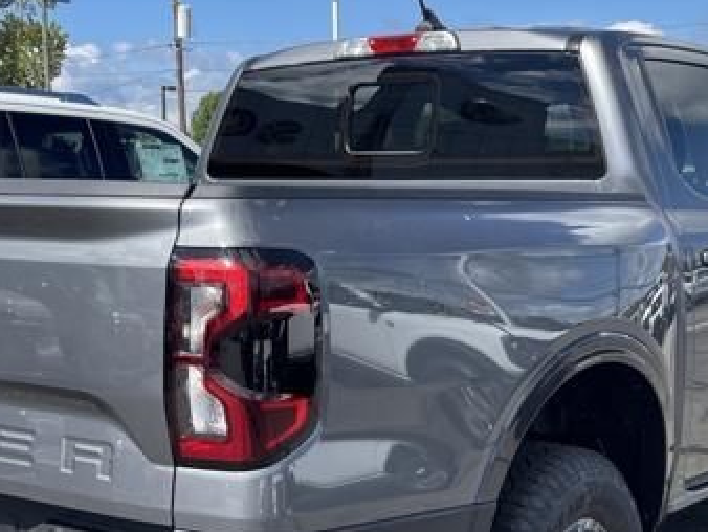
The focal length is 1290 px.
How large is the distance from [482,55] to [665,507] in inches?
61.0

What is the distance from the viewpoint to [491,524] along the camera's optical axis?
2.93 m

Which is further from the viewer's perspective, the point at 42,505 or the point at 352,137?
the point at 352,137

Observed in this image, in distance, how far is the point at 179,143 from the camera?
988 cm

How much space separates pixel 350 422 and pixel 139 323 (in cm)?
46

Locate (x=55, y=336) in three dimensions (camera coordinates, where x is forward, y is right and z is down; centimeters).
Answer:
(262, -61, 14)

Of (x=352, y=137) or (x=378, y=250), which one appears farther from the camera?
(x=352, y=137)

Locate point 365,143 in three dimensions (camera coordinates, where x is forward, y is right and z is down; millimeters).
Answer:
(4554, 40, -428)

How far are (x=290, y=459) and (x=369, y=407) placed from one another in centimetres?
22

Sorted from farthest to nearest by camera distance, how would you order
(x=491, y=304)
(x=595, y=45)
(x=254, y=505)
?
(x=595, y=45), (x=491, y=304), (x=254, y=505)

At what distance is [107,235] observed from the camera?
256cm

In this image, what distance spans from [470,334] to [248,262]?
0.65 metres

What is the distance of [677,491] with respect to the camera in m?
3.84

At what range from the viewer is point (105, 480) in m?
2.56

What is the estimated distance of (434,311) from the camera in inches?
109

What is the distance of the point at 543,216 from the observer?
3210 mm

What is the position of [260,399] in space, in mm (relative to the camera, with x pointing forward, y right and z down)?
(2427, -177, 252)

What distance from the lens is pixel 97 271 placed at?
2.55 metres

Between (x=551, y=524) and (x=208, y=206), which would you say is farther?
(x=551, y=524)

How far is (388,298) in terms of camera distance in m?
2.67

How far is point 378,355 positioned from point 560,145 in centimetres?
158

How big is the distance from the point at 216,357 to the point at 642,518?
189cm

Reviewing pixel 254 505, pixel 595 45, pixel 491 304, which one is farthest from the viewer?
pixel 595 45
